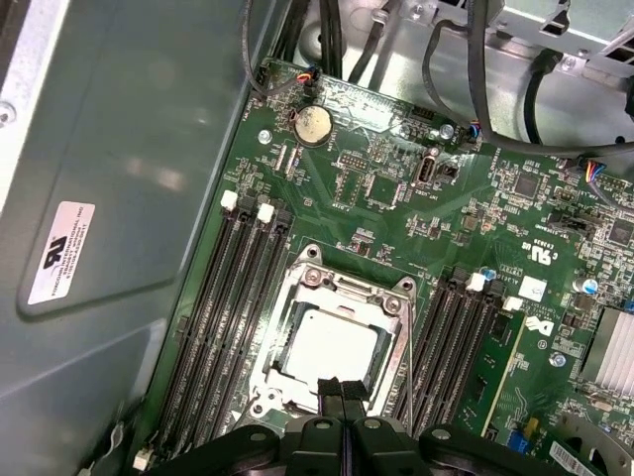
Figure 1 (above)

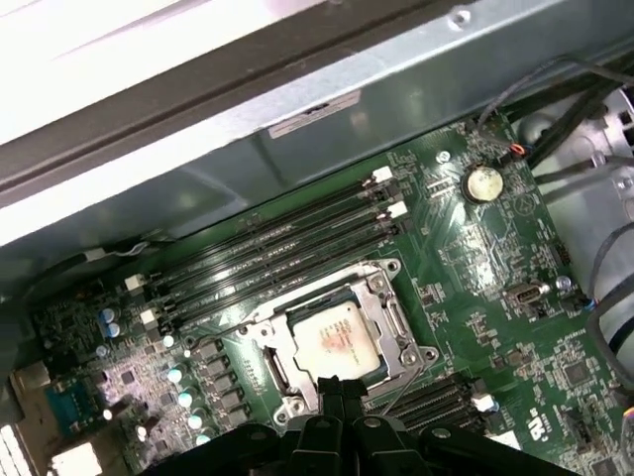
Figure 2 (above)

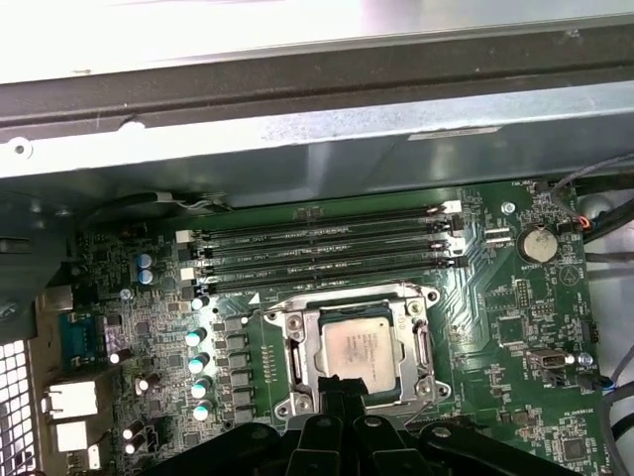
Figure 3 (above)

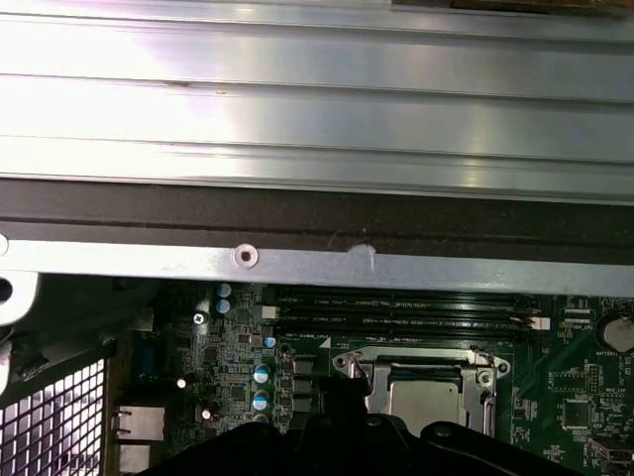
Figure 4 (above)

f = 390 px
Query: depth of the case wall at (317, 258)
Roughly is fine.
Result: 8cm
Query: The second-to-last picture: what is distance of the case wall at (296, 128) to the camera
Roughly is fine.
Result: 8cm
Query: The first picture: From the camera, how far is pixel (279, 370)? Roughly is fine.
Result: 22cm
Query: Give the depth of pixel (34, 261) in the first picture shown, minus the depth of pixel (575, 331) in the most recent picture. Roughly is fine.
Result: -13cm
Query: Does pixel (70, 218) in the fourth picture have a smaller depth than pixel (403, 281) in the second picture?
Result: yes
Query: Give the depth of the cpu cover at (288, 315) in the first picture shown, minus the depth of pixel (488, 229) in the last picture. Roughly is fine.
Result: 14cm
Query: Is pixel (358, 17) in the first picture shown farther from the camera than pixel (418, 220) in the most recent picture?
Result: yes
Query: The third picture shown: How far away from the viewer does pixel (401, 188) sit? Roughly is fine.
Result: 22cm
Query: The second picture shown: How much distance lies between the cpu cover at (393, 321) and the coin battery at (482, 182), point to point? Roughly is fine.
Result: 9cm
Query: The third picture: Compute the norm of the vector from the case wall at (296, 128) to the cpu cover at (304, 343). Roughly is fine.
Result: 16cm
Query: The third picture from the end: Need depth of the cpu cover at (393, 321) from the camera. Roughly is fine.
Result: 22cm
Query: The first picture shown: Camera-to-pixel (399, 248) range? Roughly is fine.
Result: 22cm
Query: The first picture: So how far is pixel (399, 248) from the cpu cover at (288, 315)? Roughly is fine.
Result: 7cm
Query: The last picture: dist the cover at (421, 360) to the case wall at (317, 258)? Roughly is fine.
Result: 17cm
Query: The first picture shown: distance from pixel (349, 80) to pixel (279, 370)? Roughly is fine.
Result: 17cm
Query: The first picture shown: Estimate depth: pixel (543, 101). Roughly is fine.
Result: 23cm
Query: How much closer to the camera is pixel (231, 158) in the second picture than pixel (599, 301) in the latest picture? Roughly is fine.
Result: 10cm
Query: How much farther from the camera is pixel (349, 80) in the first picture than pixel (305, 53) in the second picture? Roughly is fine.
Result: 15cm
